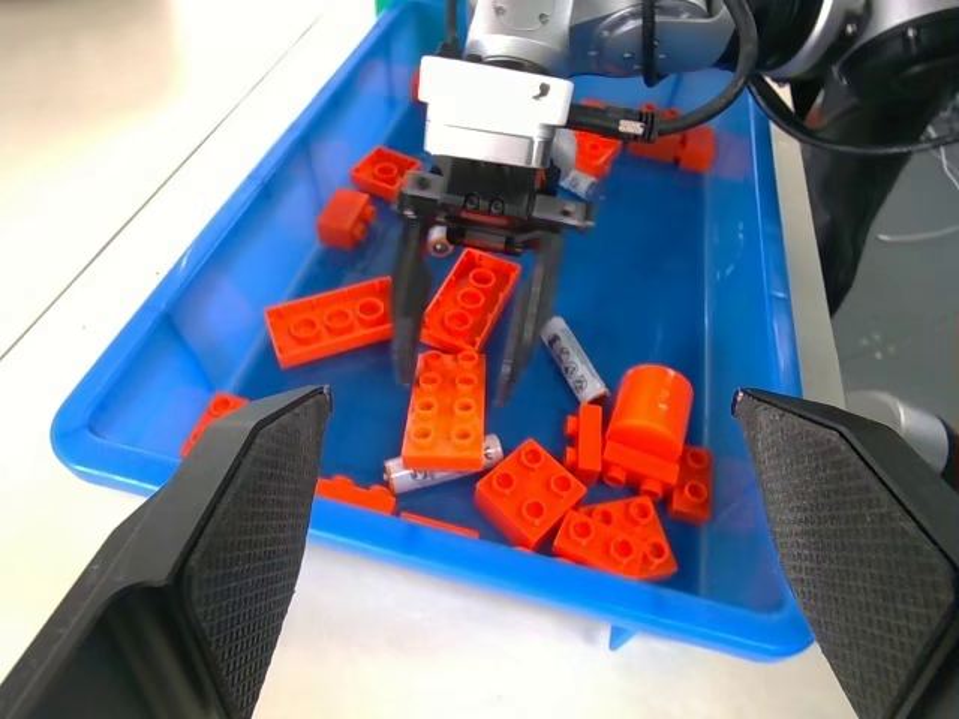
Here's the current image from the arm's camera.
the tilted brick at pixel x=472, y=297 depth value (cm) ... 27.6
3D distance between the blue bin and the tilted brick at pixel x=472, y=297 (cm) ... 11.4
width of the orange brick at pixel x=447, y=409 (cm) ... 2.9
